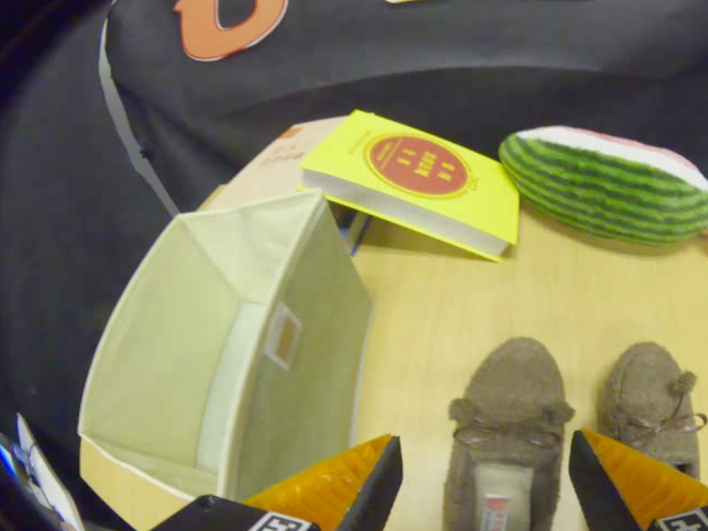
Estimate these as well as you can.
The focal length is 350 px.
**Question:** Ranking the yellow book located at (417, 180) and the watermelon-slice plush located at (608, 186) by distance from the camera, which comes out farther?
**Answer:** That's the yellow book.

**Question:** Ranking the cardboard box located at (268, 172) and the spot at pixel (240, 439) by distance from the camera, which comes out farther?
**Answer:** That's the cardboard box located at (268, 172).

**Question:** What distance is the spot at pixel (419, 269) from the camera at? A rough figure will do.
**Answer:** It's 43 centimeters away.

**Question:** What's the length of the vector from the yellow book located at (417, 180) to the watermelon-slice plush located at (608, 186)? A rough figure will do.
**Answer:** Just about 22 centimeters.

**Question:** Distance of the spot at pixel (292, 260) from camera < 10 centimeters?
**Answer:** no

